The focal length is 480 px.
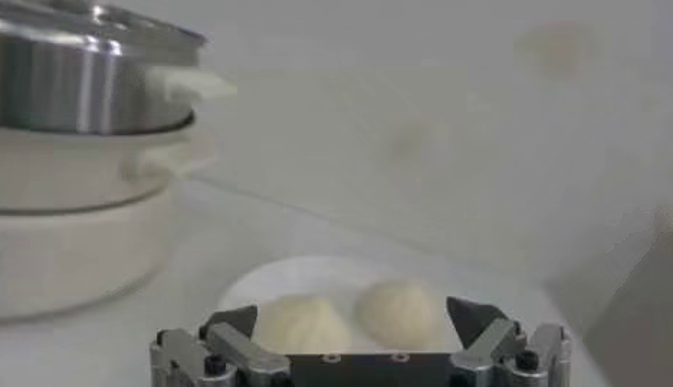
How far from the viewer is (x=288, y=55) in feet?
2.061

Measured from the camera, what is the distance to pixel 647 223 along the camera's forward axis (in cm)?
61.4

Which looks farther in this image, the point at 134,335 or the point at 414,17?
the point at 414,17

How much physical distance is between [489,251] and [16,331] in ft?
1.776

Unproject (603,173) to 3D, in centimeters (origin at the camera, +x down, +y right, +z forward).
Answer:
(-2.6, 34.3, 60.8)

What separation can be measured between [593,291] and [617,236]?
8.1cm

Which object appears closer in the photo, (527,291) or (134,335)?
(134,335)

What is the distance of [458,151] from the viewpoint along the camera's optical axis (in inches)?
24.62

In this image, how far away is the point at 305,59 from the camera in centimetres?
62.7

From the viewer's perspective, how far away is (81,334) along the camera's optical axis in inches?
12.96

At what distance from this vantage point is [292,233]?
622mm

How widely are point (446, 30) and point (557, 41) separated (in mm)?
135

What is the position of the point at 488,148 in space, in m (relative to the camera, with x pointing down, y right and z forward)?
(-0.058, 0.198, 0.620)

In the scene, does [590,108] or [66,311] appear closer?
[66,311]

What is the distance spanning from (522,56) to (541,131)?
0.097 meters

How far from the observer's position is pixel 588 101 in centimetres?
59.3

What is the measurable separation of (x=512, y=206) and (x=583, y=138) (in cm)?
12.1

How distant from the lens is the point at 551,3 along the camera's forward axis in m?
0.575

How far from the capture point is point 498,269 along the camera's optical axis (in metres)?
0.652

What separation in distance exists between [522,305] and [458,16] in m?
0.378

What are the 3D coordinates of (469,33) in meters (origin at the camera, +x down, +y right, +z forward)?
(-0.199, 0.166, 0.594)
